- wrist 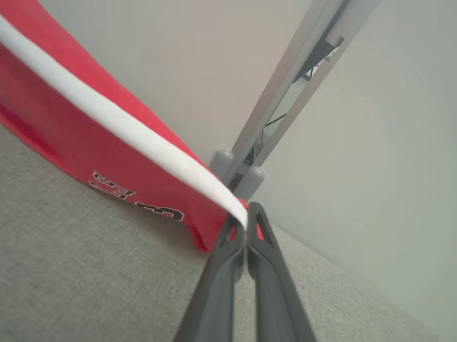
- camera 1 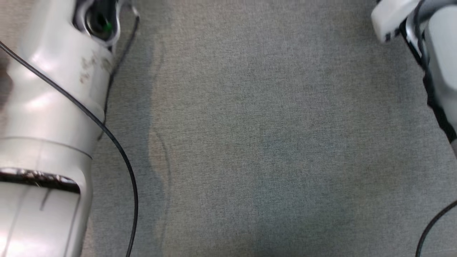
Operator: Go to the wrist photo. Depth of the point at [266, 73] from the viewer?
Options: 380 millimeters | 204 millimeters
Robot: 380 millimeters
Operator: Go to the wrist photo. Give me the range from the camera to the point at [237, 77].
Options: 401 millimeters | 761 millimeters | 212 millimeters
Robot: 401 millimeters
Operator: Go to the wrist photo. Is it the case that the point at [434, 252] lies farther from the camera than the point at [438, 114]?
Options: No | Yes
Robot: Yes
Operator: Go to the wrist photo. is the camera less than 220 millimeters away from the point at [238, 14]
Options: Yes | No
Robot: No
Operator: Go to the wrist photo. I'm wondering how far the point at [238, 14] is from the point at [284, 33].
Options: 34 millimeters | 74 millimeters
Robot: 74 millimeters
